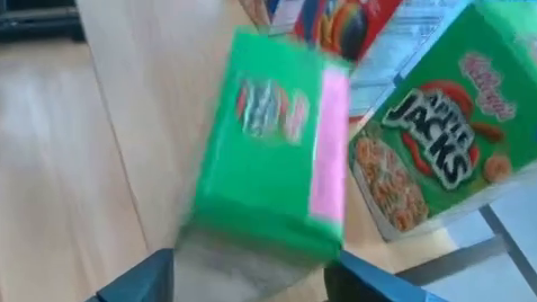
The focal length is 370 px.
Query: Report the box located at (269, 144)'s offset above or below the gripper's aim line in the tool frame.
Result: 3.4 cm up.
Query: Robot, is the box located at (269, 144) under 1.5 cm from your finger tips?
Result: Nope.
